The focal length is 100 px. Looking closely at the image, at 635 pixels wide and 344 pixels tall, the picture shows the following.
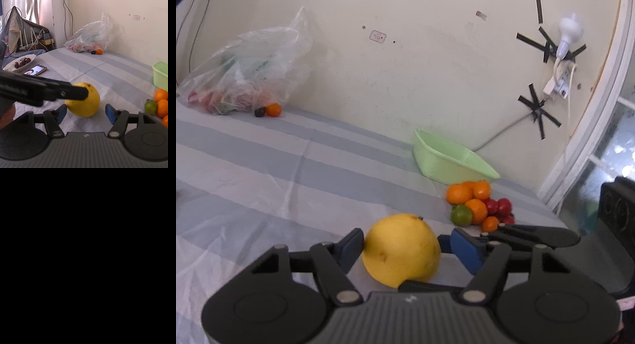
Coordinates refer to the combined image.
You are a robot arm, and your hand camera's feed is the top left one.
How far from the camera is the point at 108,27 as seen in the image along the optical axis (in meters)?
0.426

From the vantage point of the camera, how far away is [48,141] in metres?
0.047

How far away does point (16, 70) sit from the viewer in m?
0.339

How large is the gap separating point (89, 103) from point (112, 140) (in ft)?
0.302

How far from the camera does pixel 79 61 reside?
1.253ft

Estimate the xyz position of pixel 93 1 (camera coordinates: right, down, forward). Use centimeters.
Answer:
(5.1, -49.8, 42.0)

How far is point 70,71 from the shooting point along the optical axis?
31.1cm

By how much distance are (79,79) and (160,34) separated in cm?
37.6

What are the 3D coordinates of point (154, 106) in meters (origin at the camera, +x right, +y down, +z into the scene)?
(0.131, 0.042, 0.139)

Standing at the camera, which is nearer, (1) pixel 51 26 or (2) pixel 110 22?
(2) pixel 110 22

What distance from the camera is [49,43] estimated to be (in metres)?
0.634

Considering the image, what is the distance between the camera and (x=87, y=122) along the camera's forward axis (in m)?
0.158

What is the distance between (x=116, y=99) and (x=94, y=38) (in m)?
0.361

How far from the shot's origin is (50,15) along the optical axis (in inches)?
22.99

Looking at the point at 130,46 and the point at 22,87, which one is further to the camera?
the point at 130,46

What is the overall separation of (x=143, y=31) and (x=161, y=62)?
162 mm

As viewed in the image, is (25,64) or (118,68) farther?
(25,64)
